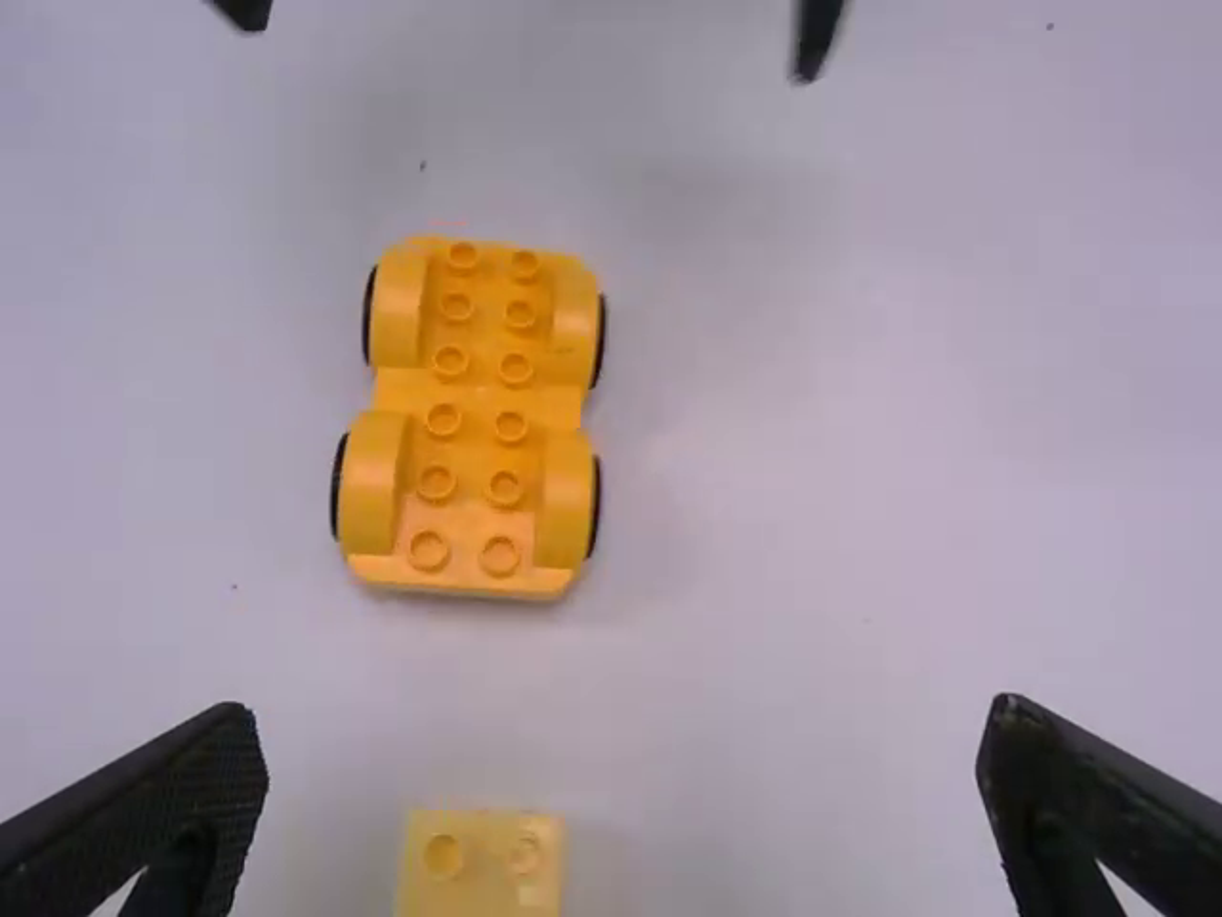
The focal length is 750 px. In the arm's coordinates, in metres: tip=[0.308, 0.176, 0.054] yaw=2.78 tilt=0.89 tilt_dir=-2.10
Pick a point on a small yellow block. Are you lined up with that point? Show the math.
Small yellow block: pixel (482, 866)
Going straight down, the gripper lands at: (541, 771)
Error right in the image: about -0.013 m
Error up in the image: about -0.019 m
Image right, in the arm's axes = (cos(yaw), sin(yaw)) = (cos(2.78), sin(2.78)) = (-0.935, 0.354)
Image up, in the arm's axes = (-sin(yaw), cos(yaw)) = (-0.354, -0.935)
Move = error right * image right + error up * image up = -0.013 * (-0.935, 0.354) + (-0.019) * (-0.354, -0.935) = (0.019, 0.013) m
Target = tip + move = (0.308, 0.176) + (0.019, 0.013) = (0.327, 0.189) m
Length of the move = sqrt(0.019^2 + 0.013^2) = 0.023 m
Lined up (within 0.02 m)? 0.023 >= 0.02, so no
